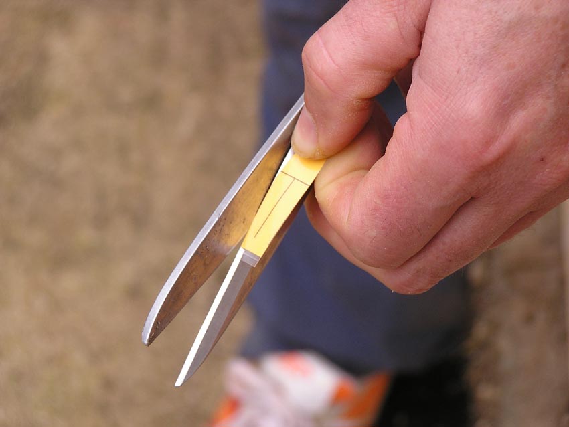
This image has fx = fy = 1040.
| the shiny steel blade seen at 222,229 range from camera | 253 mm. |
| range the shiny steel blade seen at 222,229 to the hand shears seen at 228,229 | 3 mm. |
| depth at the hand shears seen at 228,229 | 256 mm. |
